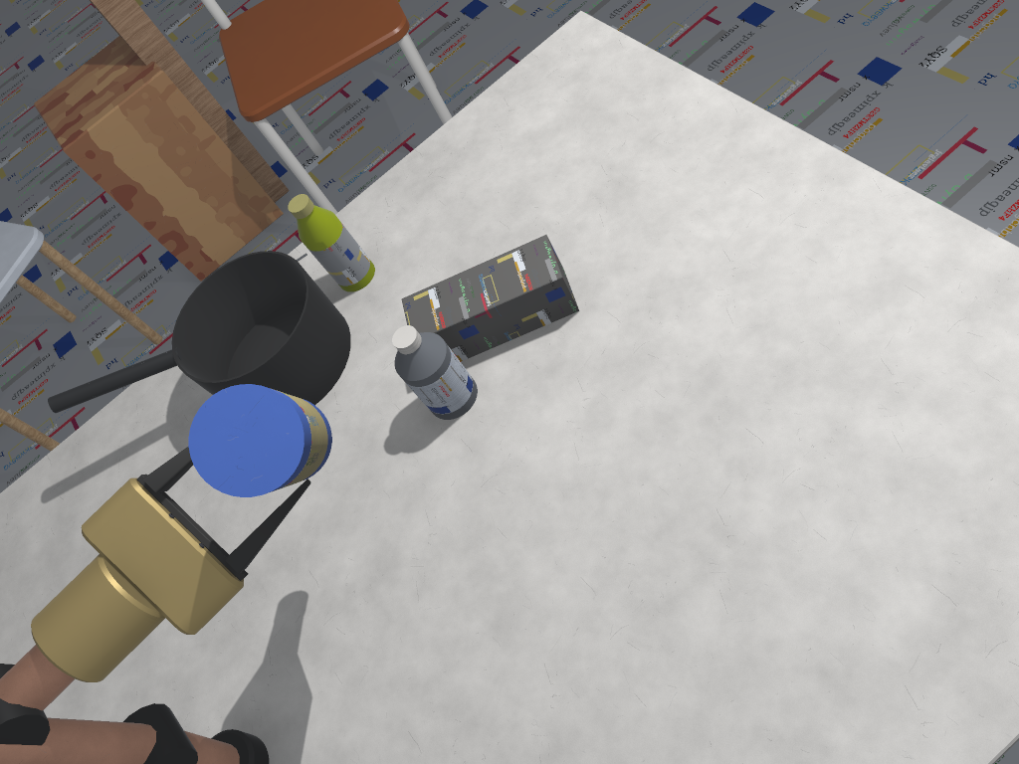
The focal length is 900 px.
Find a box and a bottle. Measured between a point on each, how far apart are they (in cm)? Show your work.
Box: at (495, 299), depth ~ 106.8 cm
Bottle: at (258, 440), depth ~ 60.7 cm
Gap in the image plane ~ 20.4 cm
Depth gap = 106.8 - 60.7 = 46.1 cm
Total distance = sqrt(gap in the image plane**2 + depth gap**2) = sqrt(20.4**2 + 46.1**2) = 50.4 cm
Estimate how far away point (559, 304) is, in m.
1.09
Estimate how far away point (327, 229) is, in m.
1.17
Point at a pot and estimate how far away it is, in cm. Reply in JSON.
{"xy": [246, 335], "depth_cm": 128.6}
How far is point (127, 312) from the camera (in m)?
2.37
